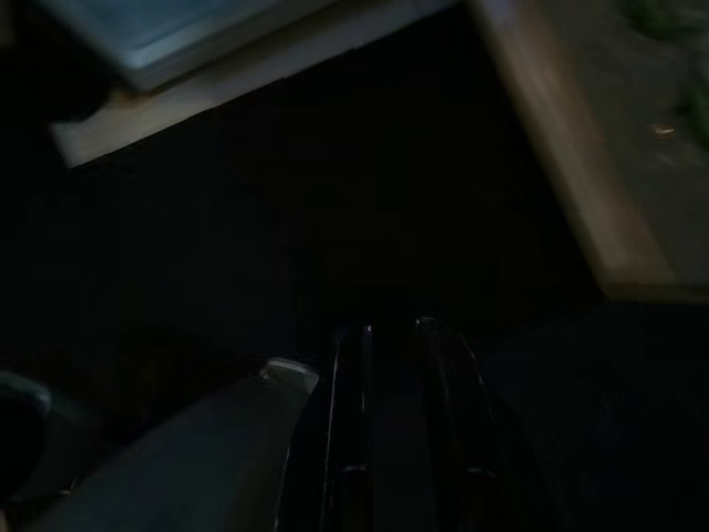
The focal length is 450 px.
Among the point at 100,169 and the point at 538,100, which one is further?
the point at 100,169

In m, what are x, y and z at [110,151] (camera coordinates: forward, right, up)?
(0.621, -0.340, 0.152)

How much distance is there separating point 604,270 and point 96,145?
68.1 cm

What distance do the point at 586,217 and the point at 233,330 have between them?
0.461 m

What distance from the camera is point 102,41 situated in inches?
20.03

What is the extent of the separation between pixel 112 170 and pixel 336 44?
351 mm

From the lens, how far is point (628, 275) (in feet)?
1.580

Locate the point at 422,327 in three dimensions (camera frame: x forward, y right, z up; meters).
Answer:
(0.093, 0.014, -0.014)

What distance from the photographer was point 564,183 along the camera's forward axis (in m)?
0.538

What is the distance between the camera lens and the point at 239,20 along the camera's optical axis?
560 millimetres

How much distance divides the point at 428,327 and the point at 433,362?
0.011m

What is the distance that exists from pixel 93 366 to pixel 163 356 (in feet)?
0.334

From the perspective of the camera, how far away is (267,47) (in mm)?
604

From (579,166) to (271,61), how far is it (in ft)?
1.354

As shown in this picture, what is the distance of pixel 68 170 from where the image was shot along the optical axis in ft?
2.056

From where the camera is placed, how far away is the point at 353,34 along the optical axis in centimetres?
59.3

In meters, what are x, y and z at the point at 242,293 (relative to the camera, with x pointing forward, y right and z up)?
(0.598, -0.150, -0.043)

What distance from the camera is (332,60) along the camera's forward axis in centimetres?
59.5

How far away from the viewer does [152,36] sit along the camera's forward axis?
21.86 inches
